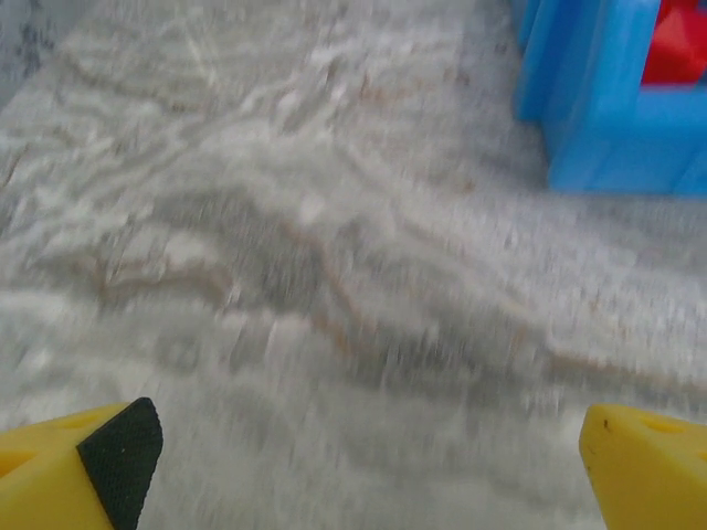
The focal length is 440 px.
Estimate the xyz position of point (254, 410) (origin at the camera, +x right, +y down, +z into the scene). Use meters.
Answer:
(-0.034, 0.048, 0.142)

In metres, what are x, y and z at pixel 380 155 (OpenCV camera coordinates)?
(0.010, -0.050, 0.197)

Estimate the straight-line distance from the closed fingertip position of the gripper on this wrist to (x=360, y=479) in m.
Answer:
0.047

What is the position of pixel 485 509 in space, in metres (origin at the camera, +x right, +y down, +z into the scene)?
(0.037, 0.070, 0.124)

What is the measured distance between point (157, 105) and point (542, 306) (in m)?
0.209

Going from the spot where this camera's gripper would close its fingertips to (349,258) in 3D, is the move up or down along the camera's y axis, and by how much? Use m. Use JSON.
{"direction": "up", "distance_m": 0.038}

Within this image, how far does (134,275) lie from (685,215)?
221 mm

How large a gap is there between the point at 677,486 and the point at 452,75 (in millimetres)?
206

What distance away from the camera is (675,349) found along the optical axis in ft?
0.473

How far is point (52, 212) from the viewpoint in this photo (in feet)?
0.627

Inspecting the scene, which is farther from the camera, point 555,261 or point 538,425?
point 555,261

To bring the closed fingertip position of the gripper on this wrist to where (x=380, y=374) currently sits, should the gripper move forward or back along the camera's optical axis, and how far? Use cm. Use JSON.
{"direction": "forward", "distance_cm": 5.3}

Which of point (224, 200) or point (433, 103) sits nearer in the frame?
point (224, 200)

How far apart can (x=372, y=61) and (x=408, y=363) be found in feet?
0.549

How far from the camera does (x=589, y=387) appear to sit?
0.458ft

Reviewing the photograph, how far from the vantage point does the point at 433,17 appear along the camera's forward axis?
0.251 m

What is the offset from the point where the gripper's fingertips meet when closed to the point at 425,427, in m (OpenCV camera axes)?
(0.020, 0.016, 0.043)

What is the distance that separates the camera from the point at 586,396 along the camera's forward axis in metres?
0.138

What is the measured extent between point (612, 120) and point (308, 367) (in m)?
0.121

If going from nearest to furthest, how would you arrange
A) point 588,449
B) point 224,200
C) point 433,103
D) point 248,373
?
point 588,449 < point 248,373 < point 224,200 < point 433,103

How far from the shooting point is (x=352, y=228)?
6.99 inches

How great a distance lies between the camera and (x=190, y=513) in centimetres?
12.8

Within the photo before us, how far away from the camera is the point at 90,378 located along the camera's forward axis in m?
0.151

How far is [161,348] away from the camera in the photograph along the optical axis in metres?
0.155

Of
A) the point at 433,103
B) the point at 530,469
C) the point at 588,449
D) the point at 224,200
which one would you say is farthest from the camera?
the point at 433,103

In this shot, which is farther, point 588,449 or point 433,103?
point 433,103

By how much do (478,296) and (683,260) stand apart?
0.260 feet
